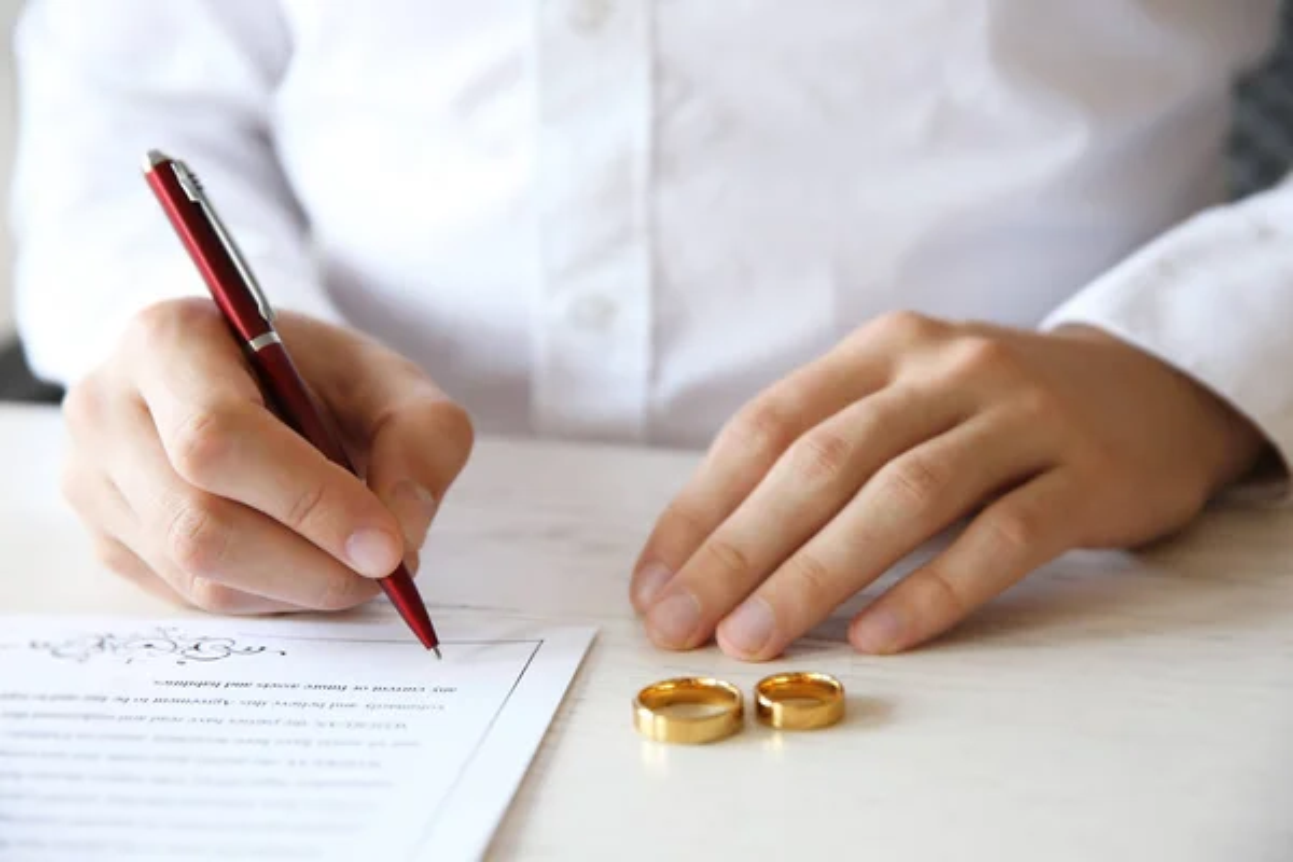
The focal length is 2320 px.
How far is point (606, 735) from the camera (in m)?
0.474
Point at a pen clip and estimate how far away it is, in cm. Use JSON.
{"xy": [223, 235], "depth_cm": 53.2}
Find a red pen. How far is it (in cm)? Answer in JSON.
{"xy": [261, 341], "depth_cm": 52.6}
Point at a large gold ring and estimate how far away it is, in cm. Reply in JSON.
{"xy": [686, 723], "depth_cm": 46.5}
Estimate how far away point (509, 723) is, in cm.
47.7
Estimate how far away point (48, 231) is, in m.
0.709
